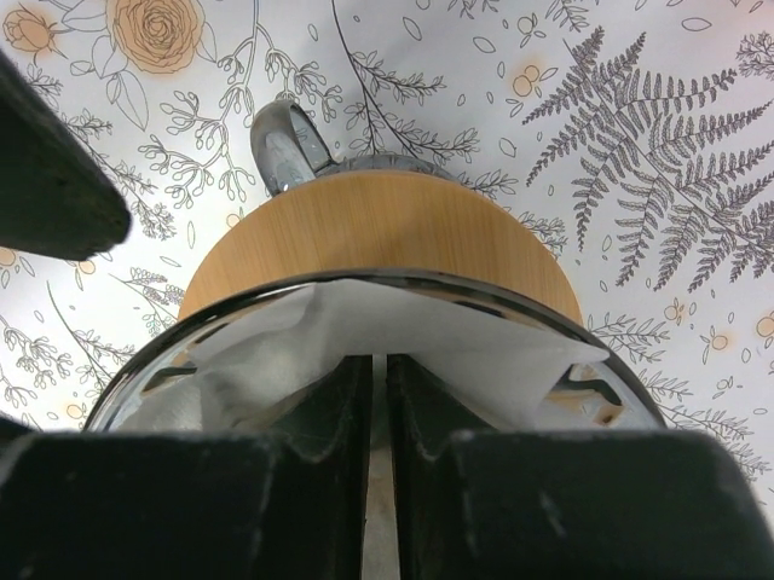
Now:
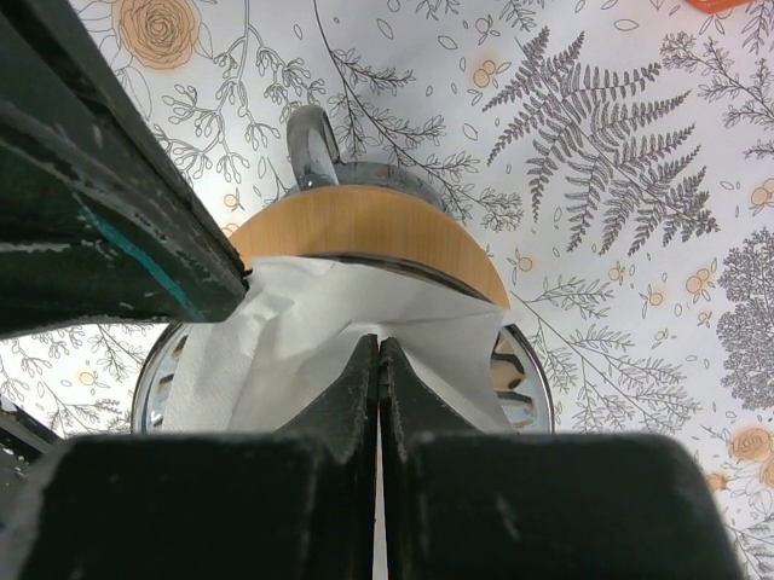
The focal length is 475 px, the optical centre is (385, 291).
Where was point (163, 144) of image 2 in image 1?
[161, 157]
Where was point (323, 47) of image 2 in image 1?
[341, 50]
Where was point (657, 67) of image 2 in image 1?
[732, 73]
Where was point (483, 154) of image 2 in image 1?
[521, 172]
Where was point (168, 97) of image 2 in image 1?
[167, 104]
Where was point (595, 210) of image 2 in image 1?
[651, 239]
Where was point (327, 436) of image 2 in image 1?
on the gripper
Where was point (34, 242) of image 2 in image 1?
moved
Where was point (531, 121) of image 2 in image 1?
[579, 136]
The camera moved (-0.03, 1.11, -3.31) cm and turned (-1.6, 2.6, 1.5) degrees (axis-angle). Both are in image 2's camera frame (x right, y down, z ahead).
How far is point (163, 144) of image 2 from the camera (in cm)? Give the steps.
Same point in image 1: (161, 157)
Lens distortion: small
Corrected for the turn = (161, 157) rotated by (1.6, -2.6, -1.5) degrees = (128, 146)
Parallax in x = 128 - 163 = -35 px
Pixels from centre = 128 - 385 = -257 px
Depth = (focal length × move right - pixels from centre × move ahead) / parallax = (475 × (-0.03) - (-257) × (-3.31)) / (-35) = (-14.25 - 850.67) / (-35) = -864.92 / (-35) = 24.7 cm
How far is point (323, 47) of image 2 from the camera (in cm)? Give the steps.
Same point in image 1: (341, 50)
Lens distortion: small
Corrected for the turn = (341, 50) rotated by (1.6, -2.6, -1.5) degrees = (312, 33)
Parallax in y = 33 - 47 = -14 px
Pixels from centre = 33 - 291 = -258 px
Depth = (focal length × move down - pixels from centre × move ahead) / parallax = (475 × 1.11 - (-258) × (-3.31)) / (-14) = (527.25 - 853.98) / (-14) = -326.73 / (-14) = 23.3 cm
